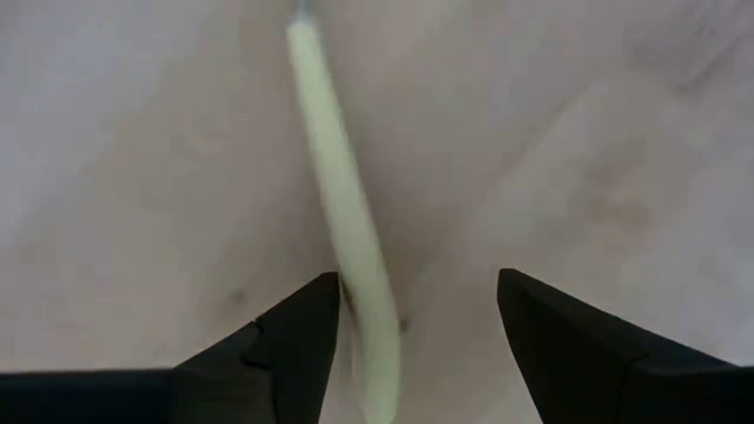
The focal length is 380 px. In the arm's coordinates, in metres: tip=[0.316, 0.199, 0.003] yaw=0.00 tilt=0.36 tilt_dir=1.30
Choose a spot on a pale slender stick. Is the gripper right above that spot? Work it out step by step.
Pale slender stick: pixel (343, 200)
Spot straight below the gripper: (413, 280)
Error right in the image ≈ -0.021 m
Error up in the image ≈ 0.024 m
Image right, in the arm's axes = (cos(yaw), sin(yaw)) = (cos(0.00), sin(0.00)) = (1.000, 0.000)
Image up, in the arm's axes = (-sin(yaw), cos(yaw)) = (0.000, 1.000)
Move = error right × image right + error up × image up = -0.021 × (1.000, 0.000) + 0.024 × (0.000, 1.000) = (-0.021, 0.024) m
Target = tip + move = (0.316, 0.199) + (-0.021, 0.024) = (0.295, 0.223) m
Distance to move = √((-0.021)² + 0.024²) = 0.032 m
Lined up (within 0.02 m)? 0.032 ≥ 0.02, so no
